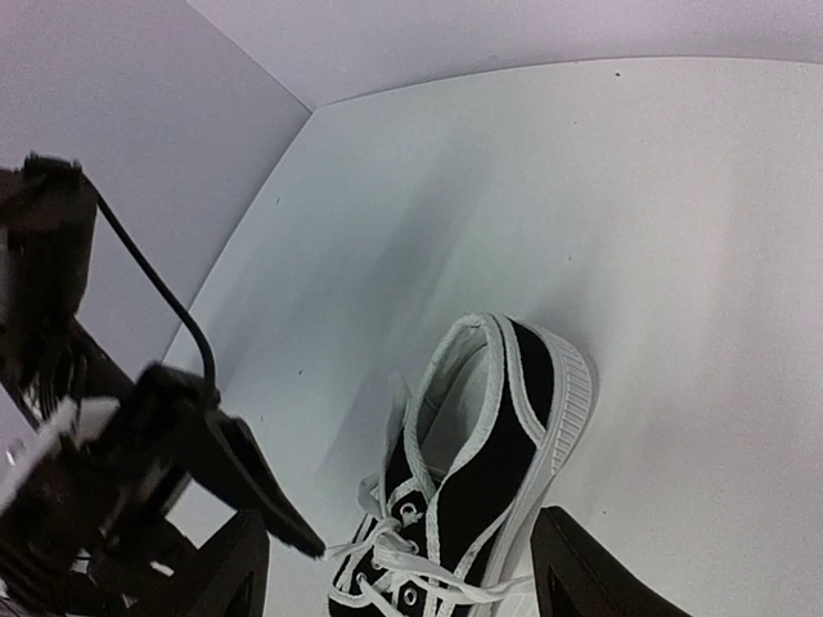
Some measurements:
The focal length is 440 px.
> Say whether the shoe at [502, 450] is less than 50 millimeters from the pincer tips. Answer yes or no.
no
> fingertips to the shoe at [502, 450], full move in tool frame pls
right 44 millimeters, then down 46 millimeters, then forward 74 millimeters
